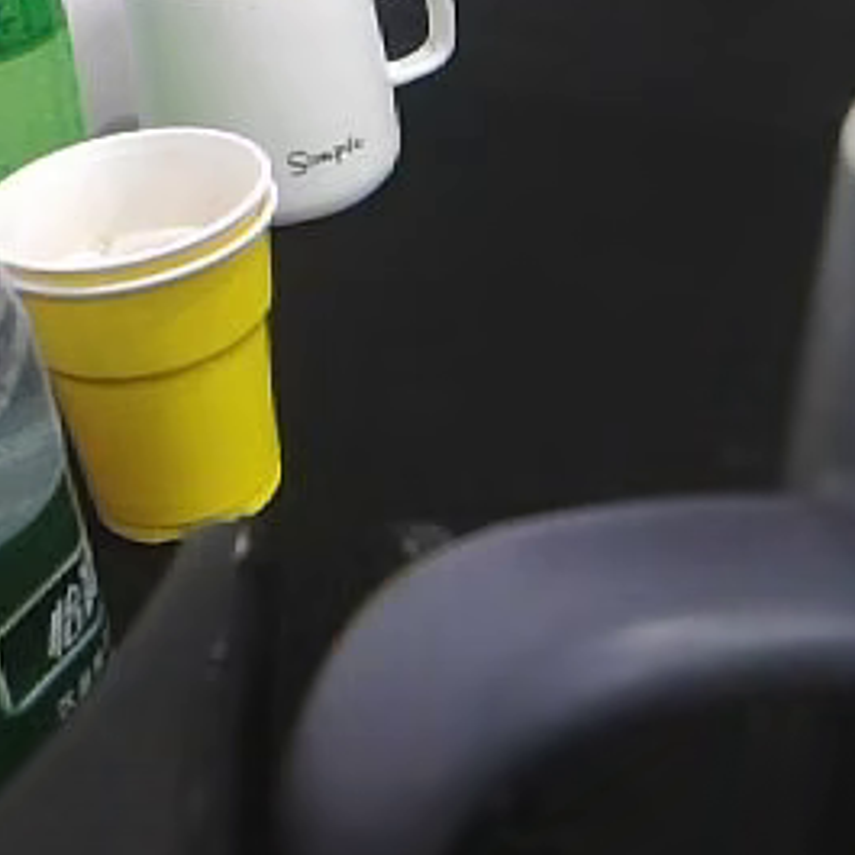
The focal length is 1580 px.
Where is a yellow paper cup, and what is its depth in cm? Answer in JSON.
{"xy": [140, 275], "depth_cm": 34.7}
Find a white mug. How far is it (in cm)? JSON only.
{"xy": [256, 33], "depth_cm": 50.8}
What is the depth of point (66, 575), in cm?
28.3
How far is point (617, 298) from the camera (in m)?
0.445
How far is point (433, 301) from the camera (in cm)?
46.1
